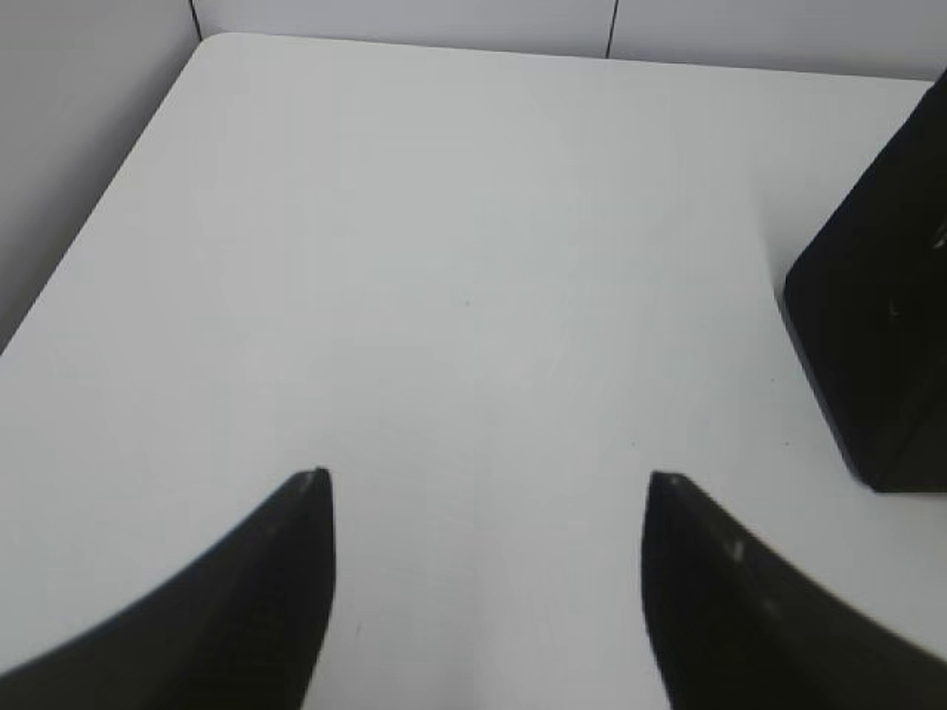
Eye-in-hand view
What is the Euclidean distance from the gripper fingertips to the bag @ (882, 339), in inches? Return JSON.
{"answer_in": 12.3}
